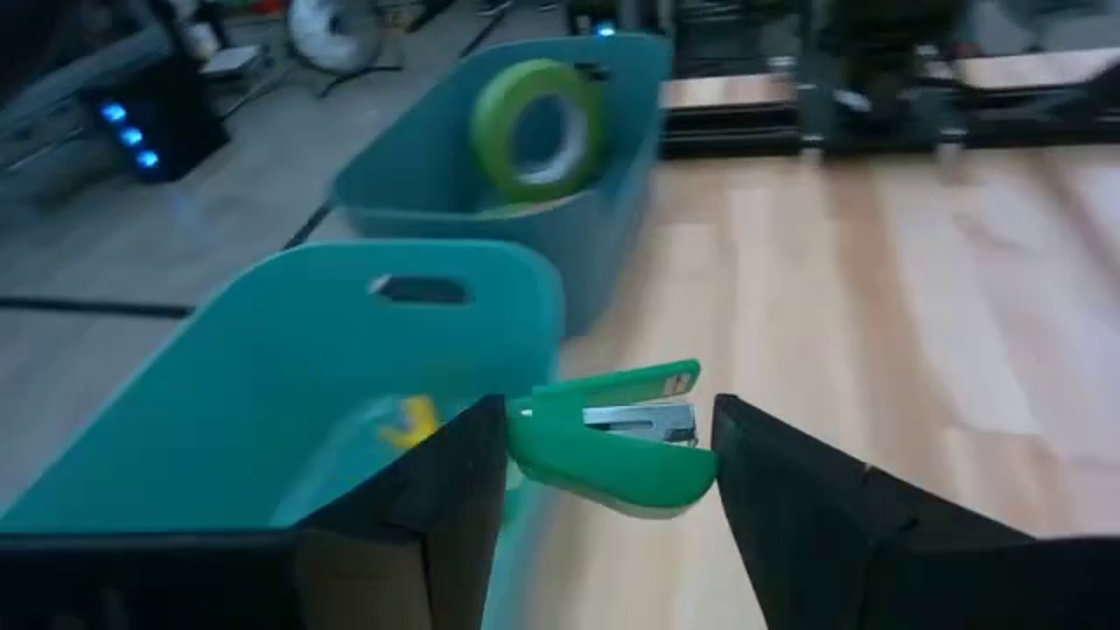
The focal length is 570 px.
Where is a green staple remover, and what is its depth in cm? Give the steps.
Position in the image: (648, 478)
Opposite edges: (599, 375), (622, 511)
Span in pixels = sqrt((622 - 599)^2 + (511 - 375)^2) = 138 px
Physical span: about 2.5 cm
Distance = focal length * physical span / span in pixels = 570 * 2.5 / 138 = 10.3 cm
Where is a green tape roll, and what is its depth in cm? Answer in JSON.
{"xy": [538, 79], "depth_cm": 45.2}
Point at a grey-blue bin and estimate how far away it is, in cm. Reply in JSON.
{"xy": [410, 191], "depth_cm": 43.6}
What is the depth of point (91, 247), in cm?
246.5
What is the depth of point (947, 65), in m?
0.504
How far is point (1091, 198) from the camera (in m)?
0.407
